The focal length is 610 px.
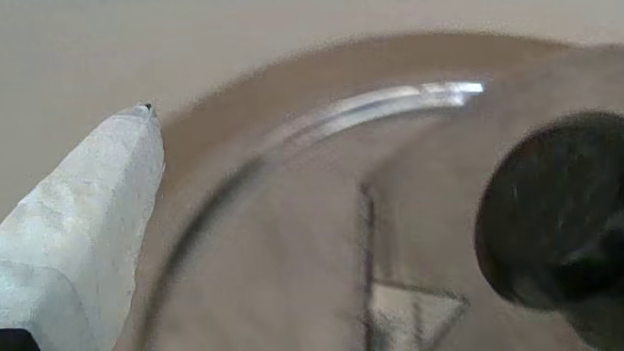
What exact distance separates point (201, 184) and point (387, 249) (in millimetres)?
69

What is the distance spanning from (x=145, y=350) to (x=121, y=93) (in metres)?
0.126

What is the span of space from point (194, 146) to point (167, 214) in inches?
1.26

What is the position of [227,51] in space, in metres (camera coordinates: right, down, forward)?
(-0.038, -0.057, 0.282)

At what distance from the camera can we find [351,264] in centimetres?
19.9

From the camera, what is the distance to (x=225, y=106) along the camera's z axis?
24.3cm

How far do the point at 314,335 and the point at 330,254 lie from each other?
0.029 metres

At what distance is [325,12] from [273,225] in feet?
0.441

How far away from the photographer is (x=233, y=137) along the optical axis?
231 millimetres

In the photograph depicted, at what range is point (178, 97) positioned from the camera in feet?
0.853

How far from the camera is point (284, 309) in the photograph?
0.619 ft

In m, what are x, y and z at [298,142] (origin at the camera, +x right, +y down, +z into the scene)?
(-0.005, -0.013, 0.229)

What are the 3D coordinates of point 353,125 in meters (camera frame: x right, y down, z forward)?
(0.016, -0.020, 0.234)

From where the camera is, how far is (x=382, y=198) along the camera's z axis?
0.702 ft

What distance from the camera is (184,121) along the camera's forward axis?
238mm

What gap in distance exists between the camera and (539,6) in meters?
0.296

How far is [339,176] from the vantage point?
0.726ft
